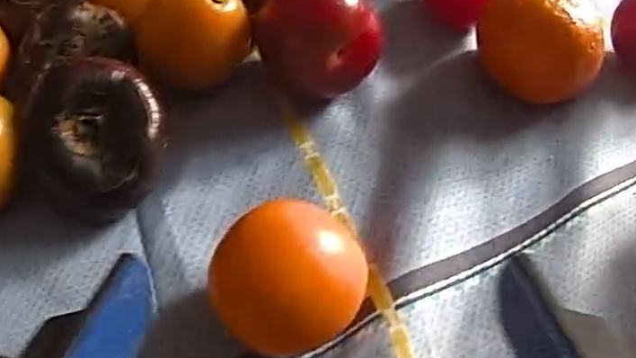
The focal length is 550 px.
camera-to-orange at 288,273 distance: 11 centimeters
the orange at 288,273 grasp width: 4 centimeters
lens-to-red fruit at 319,33 distance: 16 centimeters
